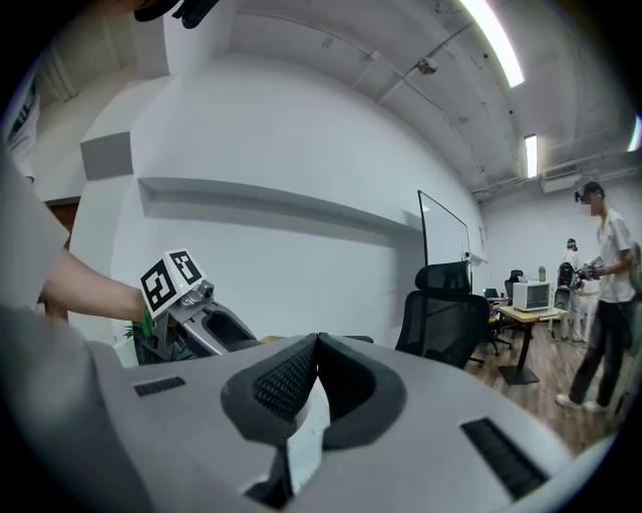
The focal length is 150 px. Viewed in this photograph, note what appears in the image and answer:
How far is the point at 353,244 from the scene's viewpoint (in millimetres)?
1016

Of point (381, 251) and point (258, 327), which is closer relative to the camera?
point (258, 327)

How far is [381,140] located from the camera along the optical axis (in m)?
1.087

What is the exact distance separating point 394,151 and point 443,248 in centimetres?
97.4

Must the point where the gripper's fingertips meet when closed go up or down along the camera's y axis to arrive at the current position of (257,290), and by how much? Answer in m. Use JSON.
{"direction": "down", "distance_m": 0.105}

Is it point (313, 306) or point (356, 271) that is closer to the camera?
point (313, 306)

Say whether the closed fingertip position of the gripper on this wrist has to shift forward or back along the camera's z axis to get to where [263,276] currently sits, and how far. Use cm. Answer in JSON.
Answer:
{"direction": "forward", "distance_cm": 65.4}

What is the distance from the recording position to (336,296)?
3.046 ft

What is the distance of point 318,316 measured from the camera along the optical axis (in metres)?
0.868

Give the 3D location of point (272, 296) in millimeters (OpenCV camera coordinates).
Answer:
(-257, 194, 769)

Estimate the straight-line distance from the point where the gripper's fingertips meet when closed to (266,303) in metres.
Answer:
0.725

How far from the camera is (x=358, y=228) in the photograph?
1.047 metres

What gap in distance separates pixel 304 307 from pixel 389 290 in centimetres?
70.8

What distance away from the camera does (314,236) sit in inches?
35.37

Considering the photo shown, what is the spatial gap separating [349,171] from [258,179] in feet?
1.836

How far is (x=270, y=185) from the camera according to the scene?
655 millimetres

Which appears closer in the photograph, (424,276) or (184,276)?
(184,276)

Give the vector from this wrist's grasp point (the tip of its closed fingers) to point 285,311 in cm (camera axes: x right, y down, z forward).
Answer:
(-18.6, 22.9, 68.4)

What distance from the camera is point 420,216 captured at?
1177 millimetres

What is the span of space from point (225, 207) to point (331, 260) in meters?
0.675

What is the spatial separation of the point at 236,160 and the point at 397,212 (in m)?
1.074

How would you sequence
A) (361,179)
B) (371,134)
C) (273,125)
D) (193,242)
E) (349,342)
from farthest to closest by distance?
(371,134) > (361,179) > (273,125) > (193,242) > (349,342)

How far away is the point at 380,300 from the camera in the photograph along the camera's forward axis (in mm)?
1086

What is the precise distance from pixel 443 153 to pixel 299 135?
8.557 feet

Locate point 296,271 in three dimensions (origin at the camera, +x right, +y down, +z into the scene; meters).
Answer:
(-0.136, 0.065, 0.836)

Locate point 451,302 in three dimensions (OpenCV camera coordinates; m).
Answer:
(0.601, 0.196, 0.554)

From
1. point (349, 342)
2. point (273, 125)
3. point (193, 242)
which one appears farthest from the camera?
point (273, 125)
